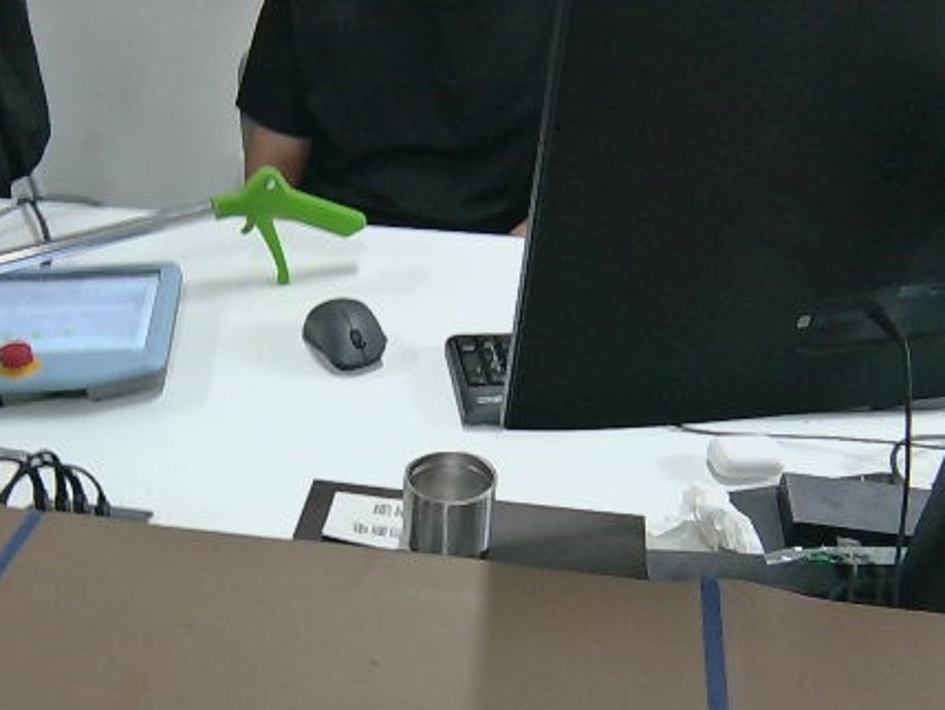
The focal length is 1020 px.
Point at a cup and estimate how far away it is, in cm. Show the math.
Position in the image: (452, 483)
Endpoints: (403, 502), (493, 506)
Apparent span = sqrt((493 - 403)**2 + (506 - 502)**2) = 90 px
Physical span ~ 5.4 cm
Distance = focal length * physical span / apparent span = 1020 * 5.4 / 90 = 61.2 cm
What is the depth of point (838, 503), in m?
0.750
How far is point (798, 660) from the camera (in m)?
0.530
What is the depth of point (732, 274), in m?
0.574
